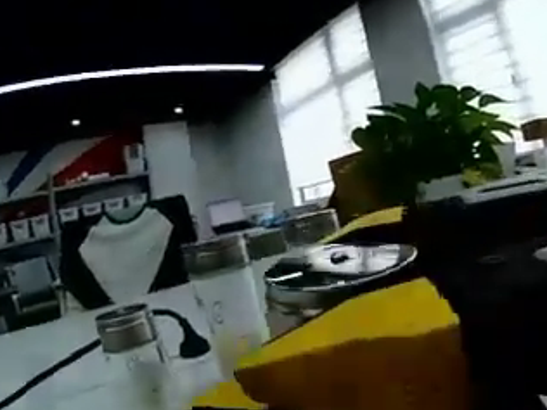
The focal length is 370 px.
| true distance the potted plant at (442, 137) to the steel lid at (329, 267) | 29.5 in |
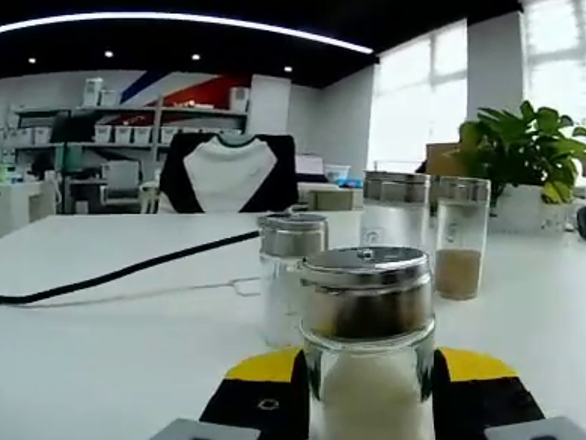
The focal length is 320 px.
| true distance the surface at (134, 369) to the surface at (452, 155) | 33.3 in |
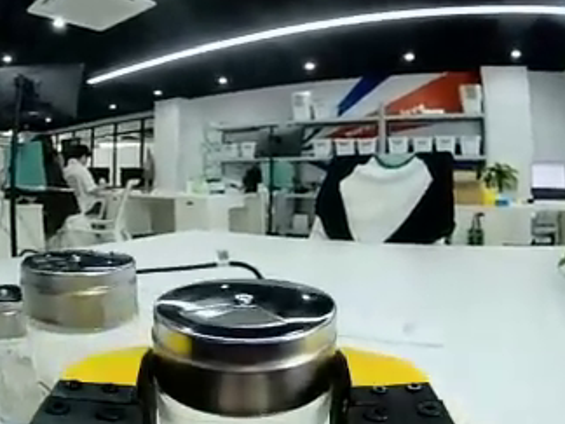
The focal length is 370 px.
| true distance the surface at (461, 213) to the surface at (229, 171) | 156.5 in |
